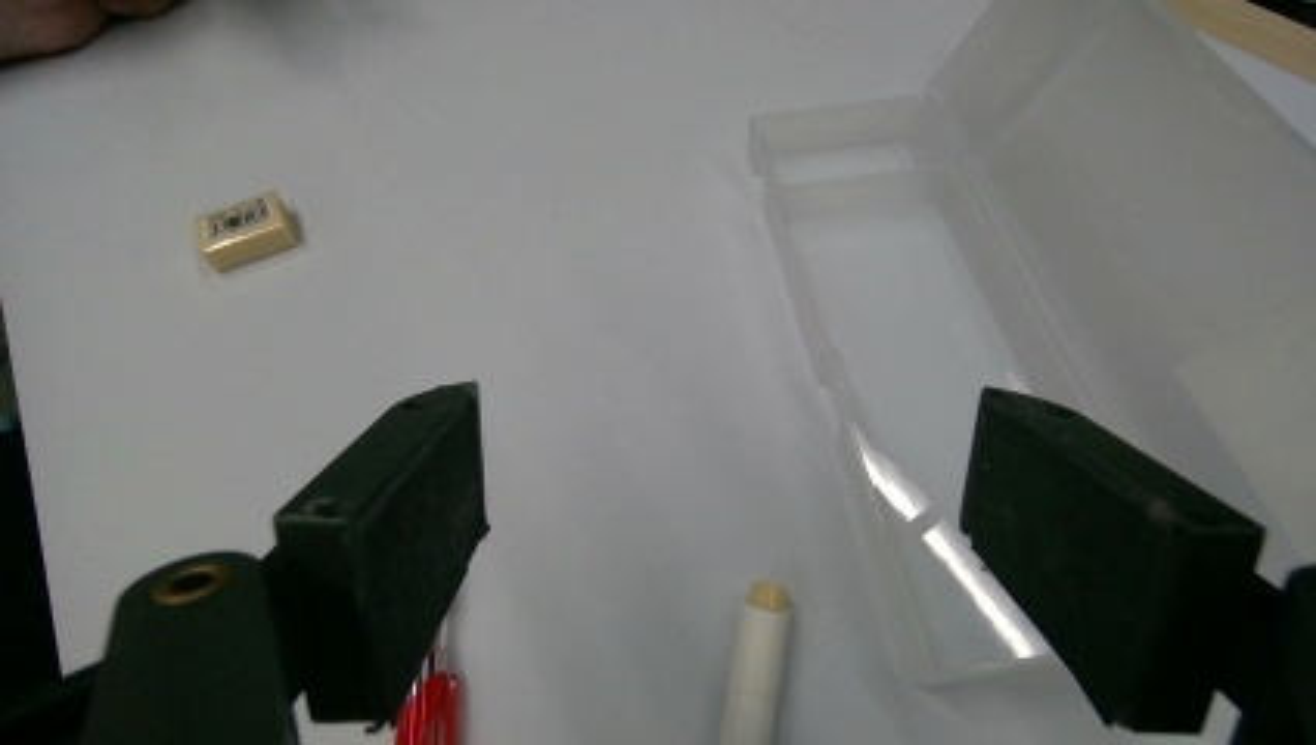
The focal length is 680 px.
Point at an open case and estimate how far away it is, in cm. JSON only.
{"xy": [914, 386], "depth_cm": 22.2}
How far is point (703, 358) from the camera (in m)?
0.232
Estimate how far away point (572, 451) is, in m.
0.216
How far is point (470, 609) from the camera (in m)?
0.190
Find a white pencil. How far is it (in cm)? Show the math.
Pixel: (755, 665)
Edges: (734, 660), (783, 668)
Size in the image = √((783 − 734)² + (668 − 660)²) = 50 px
Physical size ≈ 1.3 cm
Distance from the camera = focal length × physical size ÷ size in the image = 680 × 1.3 ÷ 50 = 17.7 cm
